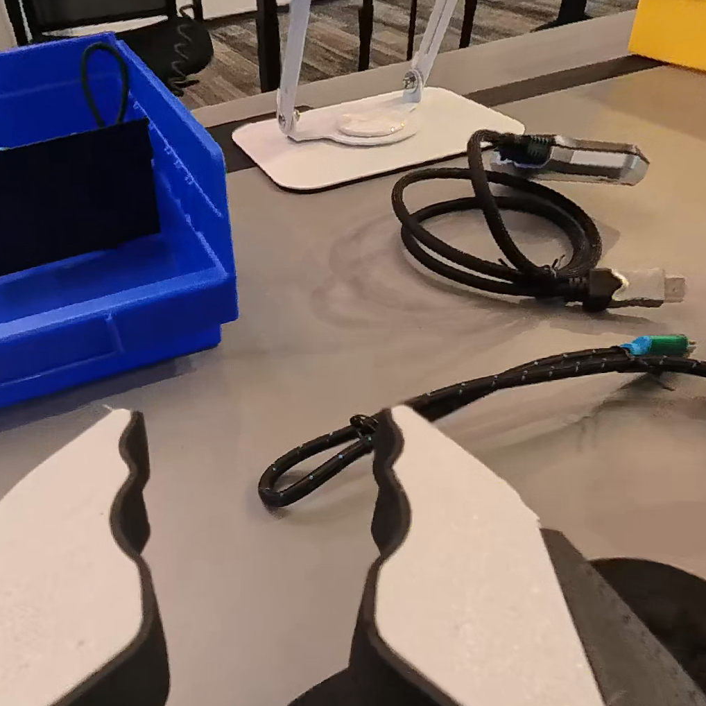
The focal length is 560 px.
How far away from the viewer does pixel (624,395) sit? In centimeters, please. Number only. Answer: 29.3
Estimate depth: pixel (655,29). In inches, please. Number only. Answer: 27.2
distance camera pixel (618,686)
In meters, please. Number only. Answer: 0.066
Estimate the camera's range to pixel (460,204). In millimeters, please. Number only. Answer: 444
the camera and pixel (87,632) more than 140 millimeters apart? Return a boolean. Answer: False
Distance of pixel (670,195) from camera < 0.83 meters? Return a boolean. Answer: True
